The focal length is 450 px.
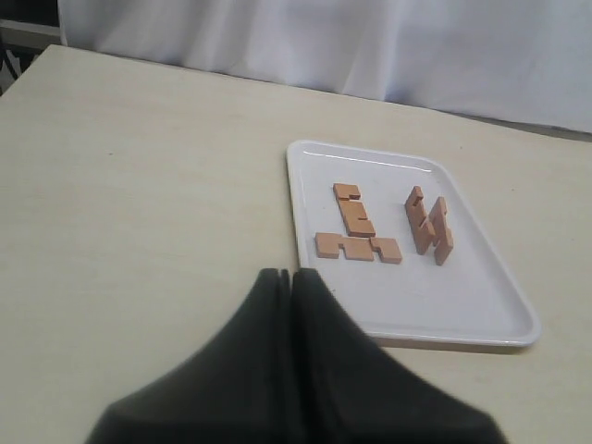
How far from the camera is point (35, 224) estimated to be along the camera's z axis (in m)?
0.353

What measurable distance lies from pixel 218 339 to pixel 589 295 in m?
0.450

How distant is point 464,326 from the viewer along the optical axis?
0.358 metres

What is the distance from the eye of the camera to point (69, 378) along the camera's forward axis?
26.4 cm

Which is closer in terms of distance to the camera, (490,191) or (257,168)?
(257,168)

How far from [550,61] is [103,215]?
622mm

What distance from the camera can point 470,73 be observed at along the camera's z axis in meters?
0.668

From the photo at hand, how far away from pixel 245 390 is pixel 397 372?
0.024 meters

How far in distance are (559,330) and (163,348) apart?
12.35 inches

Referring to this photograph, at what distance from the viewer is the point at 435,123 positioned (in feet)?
2.188

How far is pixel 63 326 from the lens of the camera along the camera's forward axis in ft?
0.950

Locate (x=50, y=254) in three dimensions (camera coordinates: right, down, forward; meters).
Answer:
(-0.176, 0.039, 0.332)

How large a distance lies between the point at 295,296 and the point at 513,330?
1.081ft

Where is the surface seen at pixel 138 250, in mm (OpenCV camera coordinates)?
(-120, 38, 353)

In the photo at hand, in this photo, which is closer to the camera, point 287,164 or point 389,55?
point 287,164

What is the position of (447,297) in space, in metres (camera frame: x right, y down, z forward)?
(0.127, 0.080, 0.381)

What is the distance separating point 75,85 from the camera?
0.537m

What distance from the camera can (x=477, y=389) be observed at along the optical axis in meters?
0.315

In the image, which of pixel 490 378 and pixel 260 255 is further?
pixel 260 255

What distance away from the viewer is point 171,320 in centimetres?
30.9

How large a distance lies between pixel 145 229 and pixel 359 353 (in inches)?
12.81

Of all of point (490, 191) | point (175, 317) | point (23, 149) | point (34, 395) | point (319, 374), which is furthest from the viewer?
point (490, 191)

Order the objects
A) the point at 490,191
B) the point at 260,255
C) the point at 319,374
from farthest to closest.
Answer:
the point at 490,191 > the point at 260,255 > the point at 319,374
